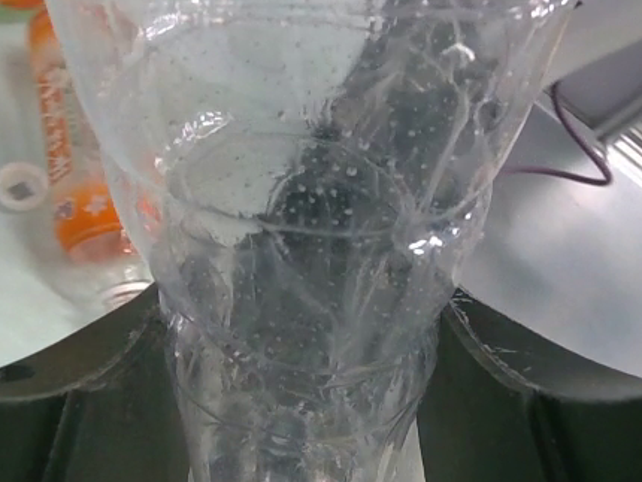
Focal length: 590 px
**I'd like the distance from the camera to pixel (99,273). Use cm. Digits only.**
35.5

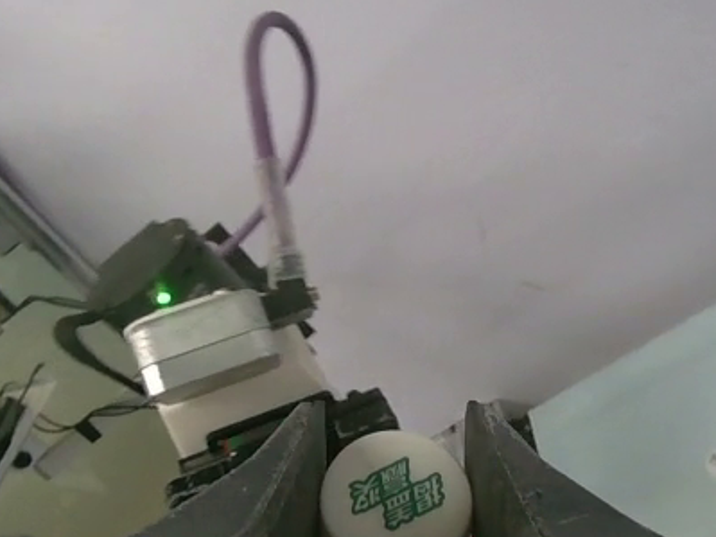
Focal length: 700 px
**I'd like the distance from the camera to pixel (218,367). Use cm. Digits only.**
22.7

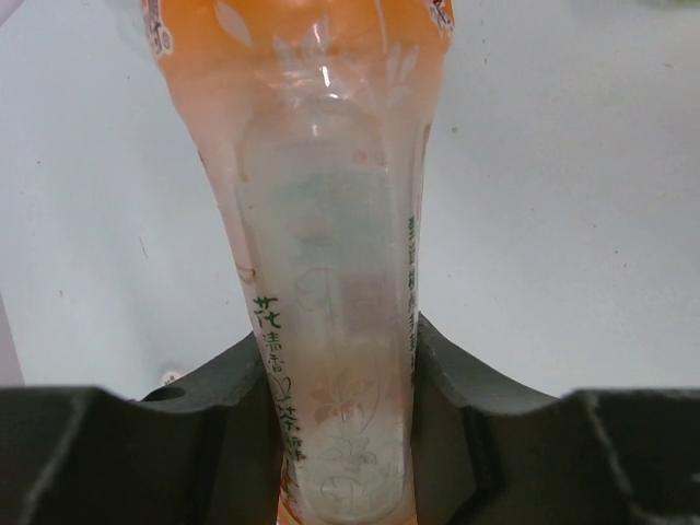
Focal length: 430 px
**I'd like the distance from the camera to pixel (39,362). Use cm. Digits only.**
51.5

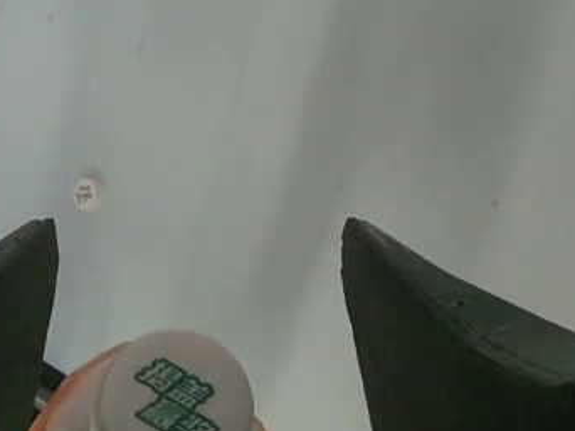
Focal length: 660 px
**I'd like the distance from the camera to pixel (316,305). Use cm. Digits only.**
48.8

